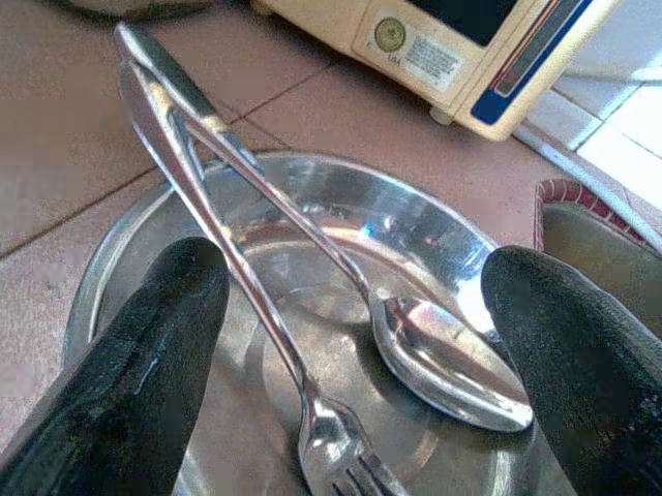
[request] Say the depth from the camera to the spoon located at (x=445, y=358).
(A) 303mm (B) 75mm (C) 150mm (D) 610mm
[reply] C
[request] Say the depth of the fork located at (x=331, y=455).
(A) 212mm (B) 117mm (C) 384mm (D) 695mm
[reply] B
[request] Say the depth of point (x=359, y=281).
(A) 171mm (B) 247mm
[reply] A
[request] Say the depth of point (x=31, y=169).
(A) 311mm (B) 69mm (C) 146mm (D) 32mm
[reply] C
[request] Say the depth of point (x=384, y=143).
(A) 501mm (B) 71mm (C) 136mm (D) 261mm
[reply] D
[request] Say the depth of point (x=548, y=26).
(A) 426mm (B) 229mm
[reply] B
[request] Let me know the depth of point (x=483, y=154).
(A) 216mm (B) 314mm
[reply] B
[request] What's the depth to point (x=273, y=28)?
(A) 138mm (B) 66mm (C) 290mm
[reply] C
